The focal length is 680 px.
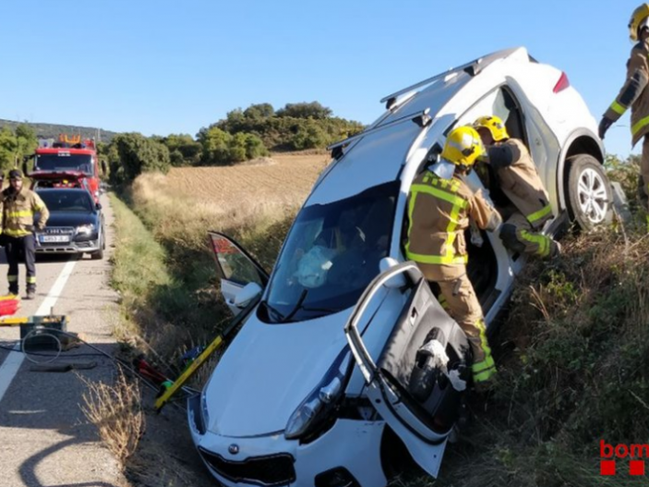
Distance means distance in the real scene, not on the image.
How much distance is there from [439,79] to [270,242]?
717cm

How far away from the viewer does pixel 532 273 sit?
564 centimetres

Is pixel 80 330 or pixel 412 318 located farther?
pixel 80 330

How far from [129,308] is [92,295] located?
41.8 inches

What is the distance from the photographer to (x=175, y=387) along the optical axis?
5.75m

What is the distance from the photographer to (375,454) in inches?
166

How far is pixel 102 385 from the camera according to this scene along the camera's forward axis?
17.5 ft

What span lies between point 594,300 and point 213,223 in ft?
43.2

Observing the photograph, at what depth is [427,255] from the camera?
495 cm

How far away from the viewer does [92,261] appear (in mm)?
14080

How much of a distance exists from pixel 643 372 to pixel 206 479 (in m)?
3.12

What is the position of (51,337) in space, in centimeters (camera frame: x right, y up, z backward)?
(-283, -97, -707)

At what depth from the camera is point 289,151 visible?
62.6 metres

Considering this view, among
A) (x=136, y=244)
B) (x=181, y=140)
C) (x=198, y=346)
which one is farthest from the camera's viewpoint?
(x=181, y=140)

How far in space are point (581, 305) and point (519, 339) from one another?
59 centimetres

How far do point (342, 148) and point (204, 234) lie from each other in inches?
422

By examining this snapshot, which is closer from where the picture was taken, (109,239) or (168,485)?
(168,485)

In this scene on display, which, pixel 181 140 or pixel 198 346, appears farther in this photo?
pixel 181 140

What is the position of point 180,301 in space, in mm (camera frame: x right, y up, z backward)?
(-2279, -920, -10794)

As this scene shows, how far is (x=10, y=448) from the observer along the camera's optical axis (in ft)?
16.2

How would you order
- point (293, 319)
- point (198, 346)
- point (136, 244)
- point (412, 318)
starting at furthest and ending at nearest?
point (136, 244) > point (198, 346) > point (293, 319) > point (412, 318)

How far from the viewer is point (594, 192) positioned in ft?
20.8

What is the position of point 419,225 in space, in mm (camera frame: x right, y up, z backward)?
(696, 135, -4987)
